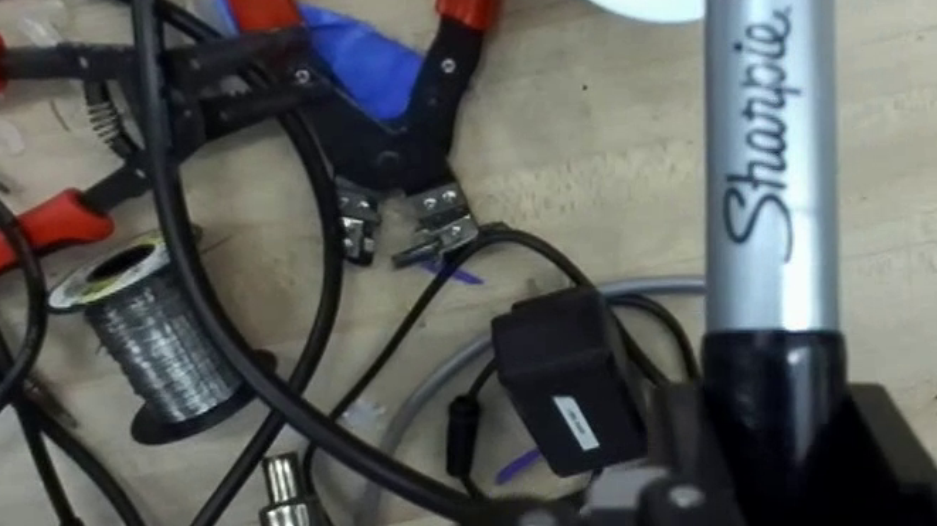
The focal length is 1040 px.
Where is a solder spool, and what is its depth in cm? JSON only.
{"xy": [122, 292], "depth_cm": 32.1}
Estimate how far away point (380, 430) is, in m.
0.41
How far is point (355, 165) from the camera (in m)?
0.34
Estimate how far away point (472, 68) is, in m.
0.33
